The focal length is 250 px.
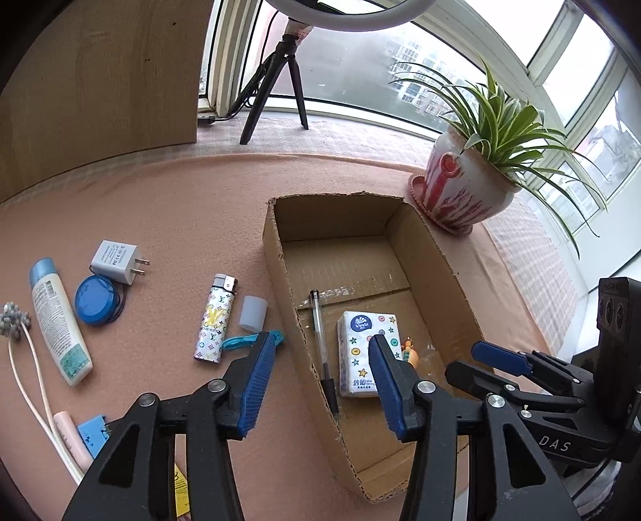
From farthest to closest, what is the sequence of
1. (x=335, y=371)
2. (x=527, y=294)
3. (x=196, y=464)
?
(x=527, y=294), (x=335, y=371), (x=196, y=464)

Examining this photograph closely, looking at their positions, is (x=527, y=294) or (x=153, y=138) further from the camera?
(x=527, y=294)

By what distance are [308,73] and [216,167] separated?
0.323m

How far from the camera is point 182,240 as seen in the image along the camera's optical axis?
0.756ft

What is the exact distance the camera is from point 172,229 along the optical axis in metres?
0.233

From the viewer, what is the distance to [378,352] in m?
0.100

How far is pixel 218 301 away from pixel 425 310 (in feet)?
0.726

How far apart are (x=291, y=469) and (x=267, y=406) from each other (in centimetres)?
6.0

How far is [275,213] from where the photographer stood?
22.3cm

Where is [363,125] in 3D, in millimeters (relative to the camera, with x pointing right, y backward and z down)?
(102, -521, -362)

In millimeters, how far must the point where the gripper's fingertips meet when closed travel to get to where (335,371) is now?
95

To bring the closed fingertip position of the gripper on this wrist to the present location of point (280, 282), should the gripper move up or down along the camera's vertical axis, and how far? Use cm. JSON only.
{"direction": "up", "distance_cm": 2.7}

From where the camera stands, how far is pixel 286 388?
0.193 m

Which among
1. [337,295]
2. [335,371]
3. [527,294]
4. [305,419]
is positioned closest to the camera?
[305,419]

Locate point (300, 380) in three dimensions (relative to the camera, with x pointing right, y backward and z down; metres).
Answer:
(-0.019, -0.200, 0.093)

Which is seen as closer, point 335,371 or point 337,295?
point 335,371

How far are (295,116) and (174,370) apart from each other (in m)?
0.505

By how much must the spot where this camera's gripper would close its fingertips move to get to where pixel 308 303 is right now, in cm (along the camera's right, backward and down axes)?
(-1.3, -10.3, -0.6)

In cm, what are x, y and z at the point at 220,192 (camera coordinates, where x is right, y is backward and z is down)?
(-12.6, -27.7, -10.0)

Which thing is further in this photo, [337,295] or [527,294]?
[527,294]

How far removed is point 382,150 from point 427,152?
186 mm

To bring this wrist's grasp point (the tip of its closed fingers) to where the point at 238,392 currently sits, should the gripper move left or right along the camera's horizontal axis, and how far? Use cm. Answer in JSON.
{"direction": "left", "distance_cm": 2.8}

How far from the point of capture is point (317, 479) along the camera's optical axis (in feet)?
0.513

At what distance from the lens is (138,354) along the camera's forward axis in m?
0.163

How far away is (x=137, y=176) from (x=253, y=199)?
0.582ft

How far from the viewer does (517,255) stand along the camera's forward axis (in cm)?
46.5

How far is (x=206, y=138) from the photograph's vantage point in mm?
332
